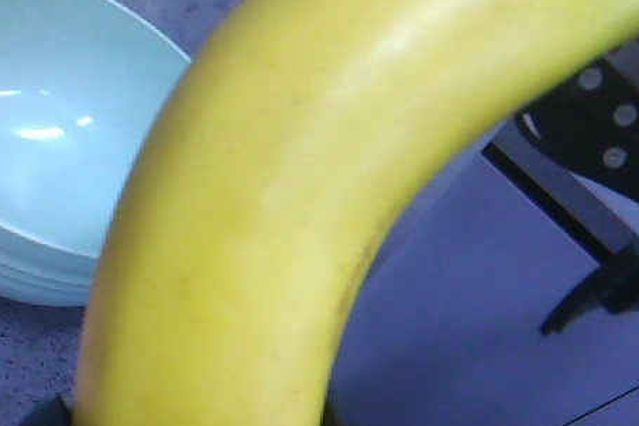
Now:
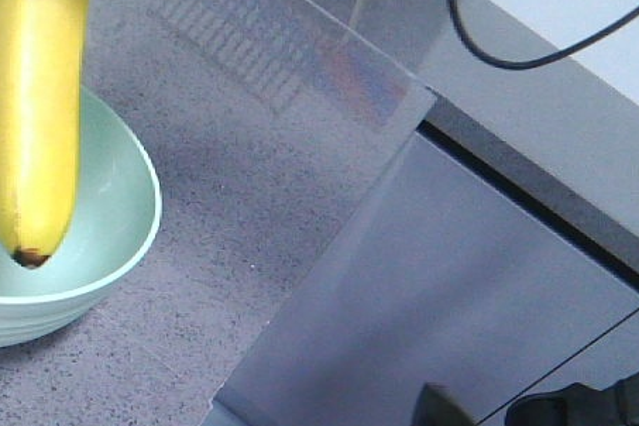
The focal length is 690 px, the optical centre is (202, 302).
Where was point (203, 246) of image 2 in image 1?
hidden
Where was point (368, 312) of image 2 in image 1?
[397, 333]
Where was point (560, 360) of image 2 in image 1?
[590, 408]
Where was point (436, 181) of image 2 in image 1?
[489, 208]
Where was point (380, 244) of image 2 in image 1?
[420, 266]
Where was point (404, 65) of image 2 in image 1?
hidden
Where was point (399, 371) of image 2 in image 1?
[420, 398]
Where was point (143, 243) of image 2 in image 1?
hidden
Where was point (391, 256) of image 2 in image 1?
[430, 279]
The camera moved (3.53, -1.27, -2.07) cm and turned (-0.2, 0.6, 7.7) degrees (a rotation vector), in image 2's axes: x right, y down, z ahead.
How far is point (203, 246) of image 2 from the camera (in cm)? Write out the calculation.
Same point in image 1: hidden, so can't triangulate
Depth by eye ≈ 52.4 cm
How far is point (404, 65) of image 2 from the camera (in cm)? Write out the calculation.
Same point in image 1: hidden, so can't triangulate
Depth by eye ≈ 92.3 cm
